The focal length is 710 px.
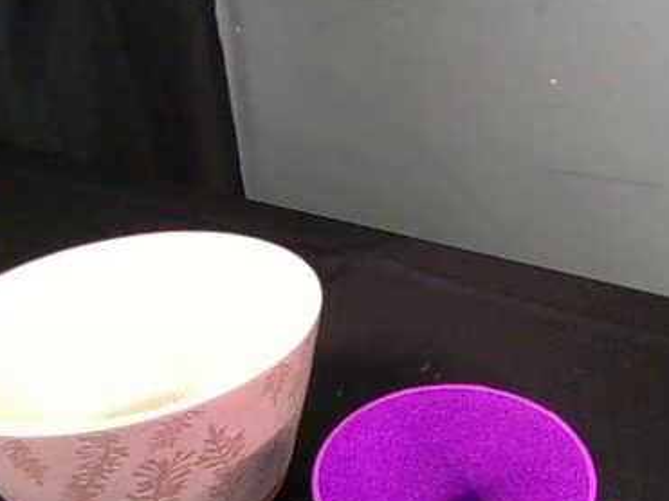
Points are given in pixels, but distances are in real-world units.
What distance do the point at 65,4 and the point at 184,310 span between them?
649 mm

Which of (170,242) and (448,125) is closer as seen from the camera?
(170,242)

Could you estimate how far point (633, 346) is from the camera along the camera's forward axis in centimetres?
34.2

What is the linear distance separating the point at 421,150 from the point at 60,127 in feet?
1.411

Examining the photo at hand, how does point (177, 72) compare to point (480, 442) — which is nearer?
point (480, 442)

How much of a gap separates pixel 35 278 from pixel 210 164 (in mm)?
661

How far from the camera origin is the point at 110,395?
31.2 cm

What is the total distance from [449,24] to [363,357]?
475 millimetres

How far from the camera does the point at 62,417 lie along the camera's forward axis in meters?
0.297

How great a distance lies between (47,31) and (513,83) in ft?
1.721

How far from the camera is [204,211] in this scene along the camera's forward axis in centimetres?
54.3

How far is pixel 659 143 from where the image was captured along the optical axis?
639 mm

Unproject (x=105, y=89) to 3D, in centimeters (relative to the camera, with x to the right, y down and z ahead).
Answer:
(-27.3, -19.4, 89.5)

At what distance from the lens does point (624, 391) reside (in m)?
0.314

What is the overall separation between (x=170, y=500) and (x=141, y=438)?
0.101ft

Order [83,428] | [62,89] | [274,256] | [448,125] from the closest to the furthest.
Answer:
[83,428] < [274,256] < [448,125] < [62,89]

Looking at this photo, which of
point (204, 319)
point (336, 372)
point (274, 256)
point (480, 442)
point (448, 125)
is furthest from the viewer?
point (448, 125)

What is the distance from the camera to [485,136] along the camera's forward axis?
0.747 meters

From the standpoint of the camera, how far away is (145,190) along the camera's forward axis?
0.597m

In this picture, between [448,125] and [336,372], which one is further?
[448,125]

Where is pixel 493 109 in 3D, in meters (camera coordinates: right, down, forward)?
(0.166, -0.147, 0.729)

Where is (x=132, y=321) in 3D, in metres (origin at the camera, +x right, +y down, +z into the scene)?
(-0.086, 0.031, 0.316)

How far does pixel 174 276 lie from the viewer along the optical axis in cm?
31.4
